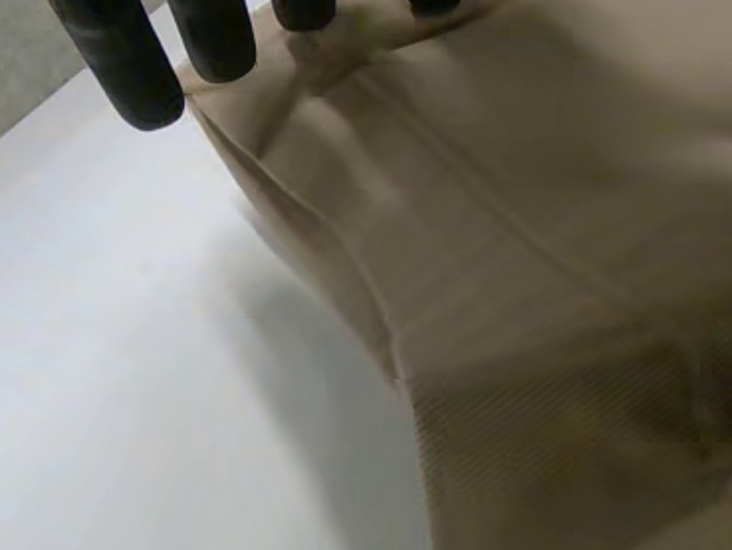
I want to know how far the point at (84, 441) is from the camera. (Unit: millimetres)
about 206 mm
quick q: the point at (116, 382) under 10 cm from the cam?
no
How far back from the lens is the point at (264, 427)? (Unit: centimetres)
about 16.8 cm
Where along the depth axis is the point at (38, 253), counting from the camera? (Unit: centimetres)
about 33.6 cm
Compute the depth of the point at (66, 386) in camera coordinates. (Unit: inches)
about 9.3 in
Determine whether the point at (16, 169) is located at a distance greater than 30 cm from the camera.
yes
